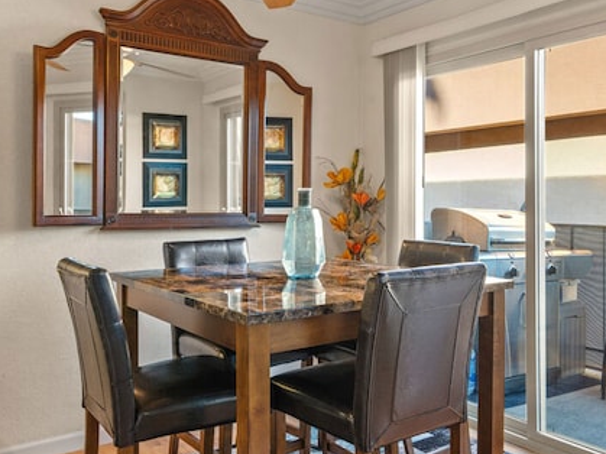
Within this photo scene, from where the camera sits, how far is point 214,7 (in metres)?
3.18

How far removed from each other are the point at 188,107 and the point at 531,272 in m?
1.95

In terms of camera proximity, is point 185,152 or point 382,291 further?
point 185,152

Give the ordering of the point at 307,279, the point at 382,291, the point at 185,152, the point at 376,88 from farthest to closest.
the point at 376,88 → the point at 185,152 → the point at 307,279 → the point at 382,291

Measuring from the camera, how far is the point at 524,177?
115 inches

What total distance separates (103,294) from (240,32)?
2.06 metres

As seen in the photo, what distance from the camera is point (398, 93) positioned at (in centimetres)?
357

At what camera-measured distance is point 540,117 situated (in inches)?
112

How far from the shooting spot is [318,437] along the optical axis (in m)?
2.81

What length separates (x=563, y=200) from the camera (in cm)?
275

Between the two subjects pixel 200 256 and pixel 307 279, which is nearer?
pixel 307 279

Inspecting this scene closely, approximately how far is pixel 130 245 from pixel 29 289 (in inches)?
20.0

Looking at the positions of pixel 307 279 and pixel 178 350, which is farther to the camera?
pixel 178 350

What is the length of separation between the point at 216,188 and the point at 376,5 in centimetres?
154

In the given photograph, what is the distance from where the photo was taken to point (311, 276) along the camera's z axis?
2.13m

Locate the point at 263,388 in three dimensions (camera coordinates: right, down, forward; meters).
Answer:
(-0.10, 0.42, 1.54)

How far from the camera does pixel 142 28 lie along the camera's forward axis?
2969mm

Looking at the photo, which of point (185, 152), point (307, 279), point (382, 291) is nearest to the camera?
point (382, 291)

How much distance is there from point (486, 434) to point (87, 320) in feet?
4.53

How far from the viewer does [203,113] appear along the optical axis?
3.18 meters

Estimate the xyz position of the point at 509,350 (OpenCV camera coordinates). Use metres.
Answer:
(1.06, 0.63, 3.02)

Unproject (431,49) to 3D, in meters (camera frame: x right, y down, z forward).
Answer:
(0.75, -1.04, 3.40)

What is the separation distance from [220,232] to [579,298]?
187 cm
